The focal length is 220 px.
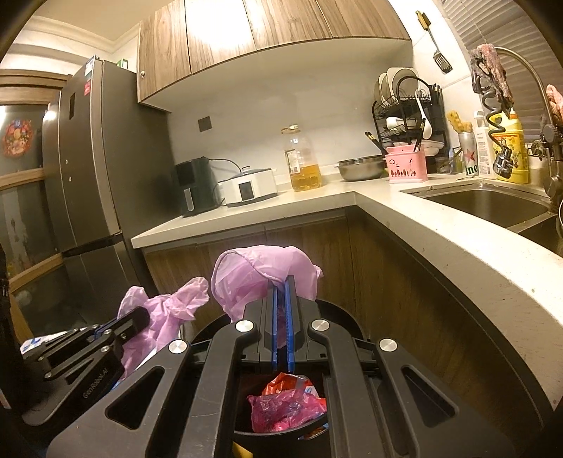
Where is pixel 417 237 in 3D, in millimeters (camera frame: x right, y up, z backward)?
(201, -10, -272)

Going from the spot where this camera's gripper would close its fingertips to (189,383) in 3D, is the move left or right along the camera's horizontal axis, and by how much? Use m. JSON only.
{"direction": "left", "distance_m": 0.034}

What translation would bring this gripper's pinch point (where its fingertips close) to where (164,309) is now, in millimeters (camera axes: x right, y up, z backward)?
(-103, -33, -35)

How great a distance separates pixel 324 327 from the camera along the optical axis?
7.9cm

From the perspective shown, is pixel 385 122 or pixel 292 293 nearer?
pixel 292 293

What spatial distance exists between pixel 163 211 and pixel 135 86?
2.679 ft

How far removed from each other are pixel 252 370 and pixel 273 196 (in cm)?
101.9

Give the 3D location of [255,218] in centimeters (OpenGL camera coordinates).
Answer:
(-8.5, 4.2, -76.8)

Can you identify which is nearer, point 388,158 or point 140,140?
point 388,158

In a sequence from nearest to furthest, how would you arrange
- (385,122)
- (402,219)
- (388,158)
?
(402,219)
(388,158)
(385,122)

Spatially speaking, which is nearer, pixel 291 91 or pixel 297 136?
pixel 297 136

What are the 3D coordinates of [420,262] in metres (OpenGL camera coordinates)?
(0.249, -0.058, -0.326)

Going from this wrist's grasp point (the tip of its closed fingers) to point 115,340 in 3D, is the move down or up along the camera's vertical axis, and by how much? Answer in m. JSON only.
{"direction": "down", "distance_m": 0.037}

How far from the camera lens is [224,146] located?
125.9 cm

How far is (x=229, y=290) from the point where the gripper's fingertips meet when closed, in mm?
33

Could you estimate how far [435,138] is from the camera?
0.756m

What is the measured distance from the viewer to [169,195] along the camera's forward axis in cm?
121.7

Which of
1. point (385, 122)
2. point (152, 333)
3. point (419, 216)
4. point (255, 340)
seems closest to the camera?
point (255, 340)

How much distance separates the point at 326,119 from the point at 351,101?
8.27 inches

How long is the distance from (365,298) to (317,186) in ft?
1.895

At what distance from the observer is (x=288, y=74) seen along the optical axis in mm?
1095

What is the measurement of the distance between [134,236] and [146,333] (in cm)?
94.2

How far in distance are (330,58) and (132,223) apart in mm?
1378

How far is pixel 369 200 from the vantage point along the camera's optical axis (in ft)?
1.703

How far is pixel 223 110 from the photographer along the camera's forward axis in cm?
119.9

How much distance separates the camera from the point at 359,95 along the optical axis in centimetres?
108.7

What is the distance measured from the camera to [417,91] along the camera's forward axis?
0.697m
